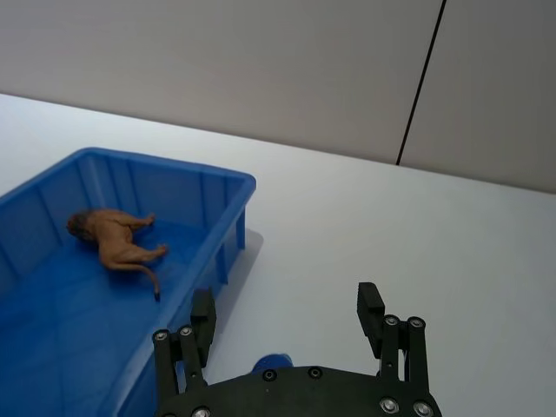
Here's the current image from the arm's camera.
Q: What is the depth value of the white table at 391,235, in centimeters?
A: 36.7 cm
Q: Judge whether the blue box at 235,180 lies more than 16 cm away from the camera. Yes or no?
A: Yes
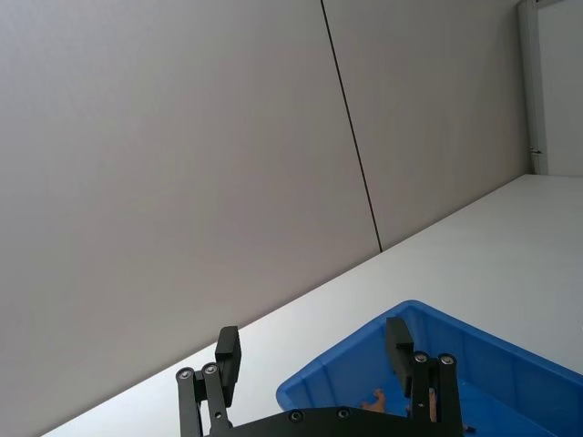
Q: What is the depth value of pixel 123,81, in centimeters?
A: 43.6 cm
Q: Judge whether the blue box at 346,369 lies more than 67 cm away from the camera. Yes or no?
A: No
